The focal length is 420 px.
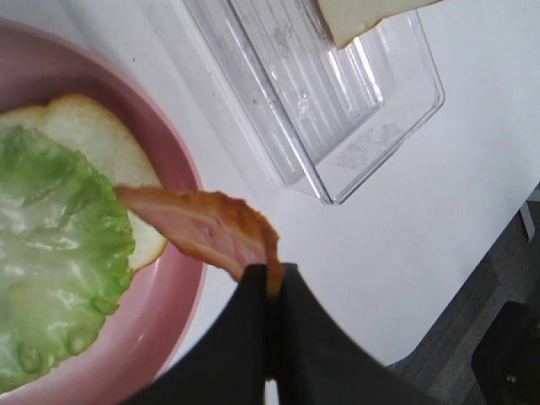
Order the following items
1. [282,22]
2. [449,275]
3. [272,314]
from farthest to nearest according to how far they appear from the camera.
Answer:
[449,275], [282,22], [272,314]

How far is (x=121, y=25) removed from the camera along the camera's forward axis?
23.2cm

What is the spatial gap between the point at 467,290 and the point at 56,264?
6.680 ft

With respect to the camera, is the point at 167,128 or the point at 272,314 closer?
the point at 272,314

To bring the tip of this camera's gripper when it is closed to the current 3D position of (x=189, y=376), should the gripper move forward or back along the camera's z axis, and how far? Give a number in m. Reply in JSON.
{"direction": "back", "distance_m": 0.054}

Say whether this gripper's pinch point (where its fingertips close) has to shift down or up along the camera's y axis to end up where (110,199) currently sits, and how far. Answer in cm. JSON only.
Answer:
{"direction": "up", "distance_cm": 2.4}

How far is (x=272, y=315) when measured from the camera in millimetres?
102

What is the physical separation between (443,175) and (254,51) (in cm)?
26.3

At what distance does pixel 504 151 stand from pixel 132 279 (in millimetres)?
415

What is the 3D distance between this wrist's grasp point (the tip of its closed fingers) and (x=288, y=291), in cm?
2.4

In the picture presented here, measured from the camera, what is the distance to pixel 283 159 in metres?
0.297

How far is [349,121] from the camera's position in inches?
13.00

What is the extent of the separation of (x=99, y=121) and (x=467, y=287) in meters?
2.036

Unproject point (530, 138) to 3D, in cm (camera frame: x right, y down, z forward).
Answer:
(30.7, -5.3, 49.2)

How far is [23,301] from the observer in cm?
19.1

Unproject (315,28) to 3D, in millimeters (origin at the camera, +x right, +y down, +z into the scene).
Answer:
(34, -113, 302)

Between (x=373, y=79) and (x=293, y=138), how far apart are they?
0.133 meters

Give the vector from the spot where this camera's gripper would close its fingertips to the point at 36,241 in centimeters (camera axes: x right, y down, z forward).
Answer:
(-10.6, -0.5, 7.2)

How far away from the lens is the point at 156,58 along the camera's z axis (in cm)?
24.5

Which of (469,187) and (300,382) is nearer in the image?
(300,382)

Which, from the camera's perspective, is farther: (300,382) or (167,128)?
(167,128)

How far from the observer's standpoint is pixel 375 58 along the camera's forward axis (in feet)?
1.107

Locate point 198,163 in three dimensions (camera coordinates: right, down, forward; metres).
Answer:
(-0.044, -0.013, 0.265)

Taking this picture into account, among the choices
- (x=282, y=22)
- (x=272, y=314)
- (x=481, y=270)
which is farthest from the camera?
(x=481, y=270)

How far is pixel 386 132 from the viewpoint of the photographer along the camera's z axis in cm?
31.1

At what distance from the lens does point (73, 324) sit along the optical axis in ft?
0.667
